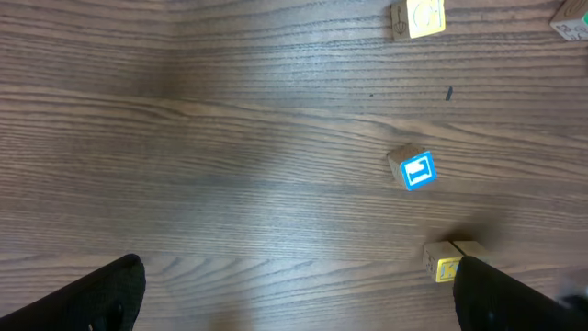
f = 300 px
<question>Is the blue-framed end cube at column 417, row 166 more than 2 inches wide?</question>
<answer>No</answer>
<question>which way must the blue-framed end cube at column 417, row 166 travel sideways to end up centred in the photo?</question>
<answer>left</answer>
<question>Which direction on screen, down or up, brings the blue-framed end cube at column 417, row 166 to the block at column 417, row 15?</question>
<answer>up</answer>
